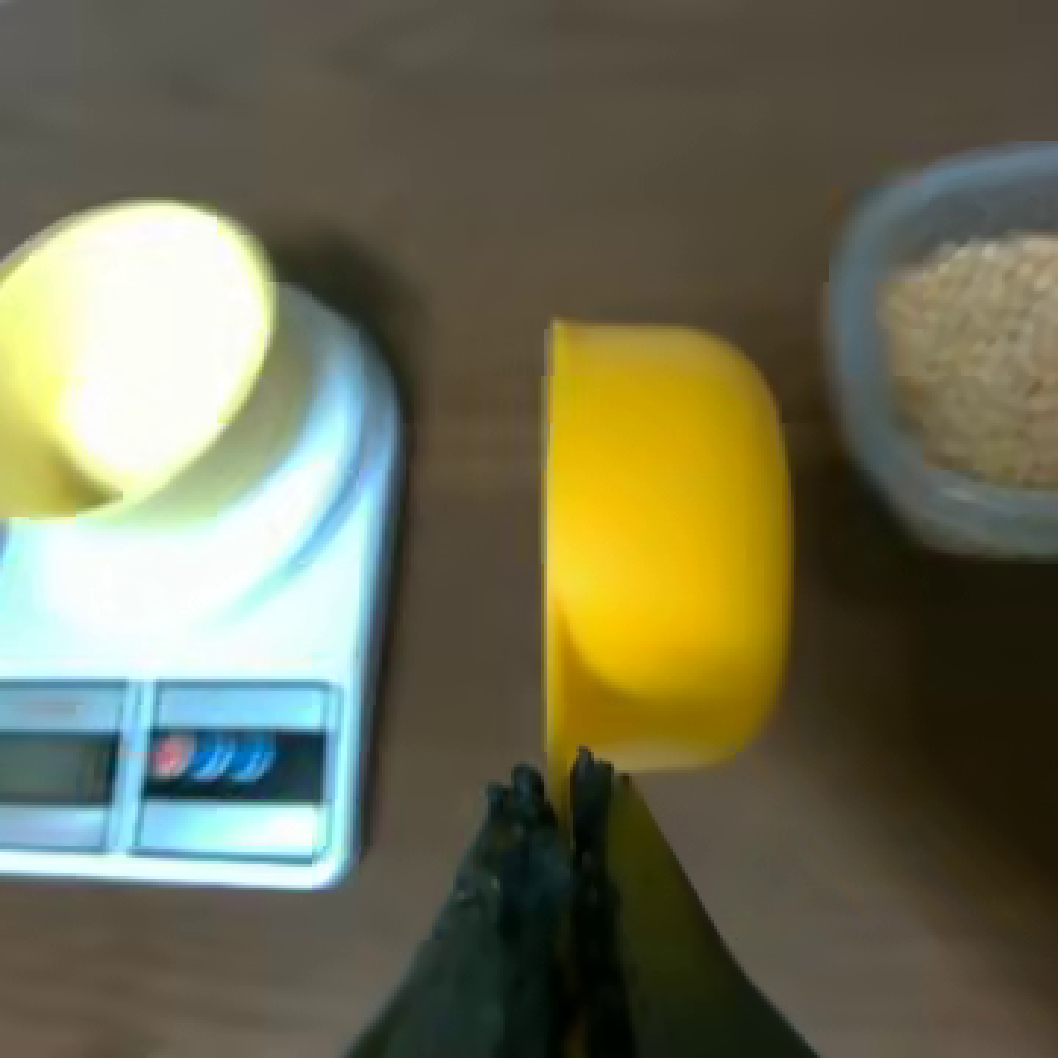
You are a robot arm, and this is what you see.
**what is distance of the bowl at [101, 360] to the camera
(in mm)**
The bowl at [101, 360] sits about 342 millimeters away.

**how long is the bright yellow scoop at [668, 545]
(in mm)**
Around 56 millimeters, longest side.

